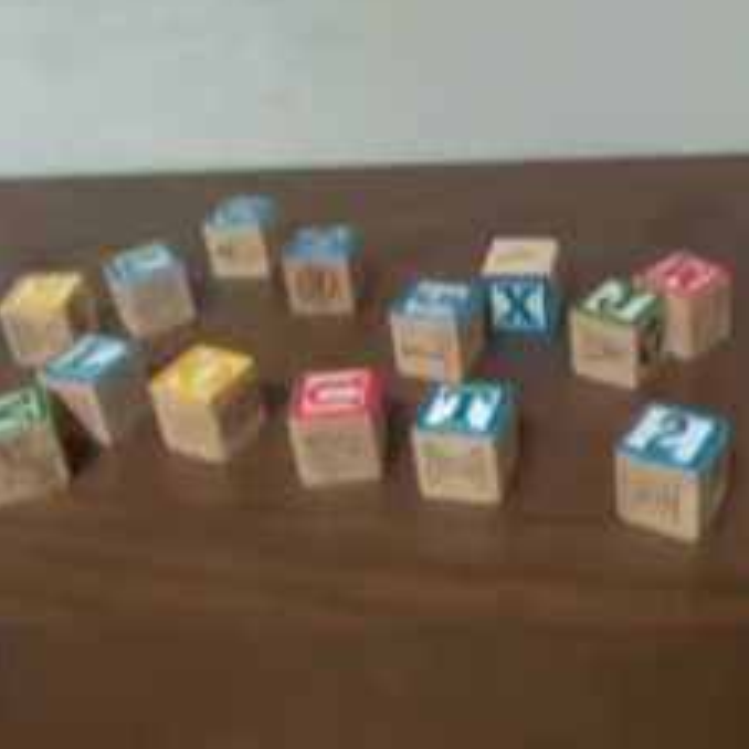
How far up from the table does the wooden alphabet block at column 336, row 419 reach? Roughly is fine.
0.03 m.

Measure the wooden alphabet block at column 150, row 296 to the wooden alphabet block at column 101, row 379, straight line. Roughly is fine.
0.08 m.

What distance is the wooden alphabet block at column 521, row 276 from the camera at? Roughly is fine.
0.46 m.

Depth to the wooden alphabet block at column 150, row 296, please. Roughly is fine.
0.49 m.

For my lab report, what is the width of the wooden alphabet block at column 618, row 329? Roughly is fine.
0.04 m.

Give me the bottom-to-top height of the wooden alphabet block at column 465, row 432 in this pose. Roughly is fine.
0.03 m.

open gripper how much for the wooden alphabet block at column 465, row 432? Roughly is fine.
0.03 m.

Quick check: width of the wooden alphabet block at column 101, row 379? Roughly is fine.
0.04 m.

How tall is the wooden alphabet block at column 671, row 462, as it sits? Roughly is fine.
0.03 m.

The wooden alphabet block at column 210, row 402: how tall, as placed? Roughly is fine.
0.03 m.

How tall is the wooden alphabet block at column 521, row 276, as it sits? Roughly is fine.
0.03 m.

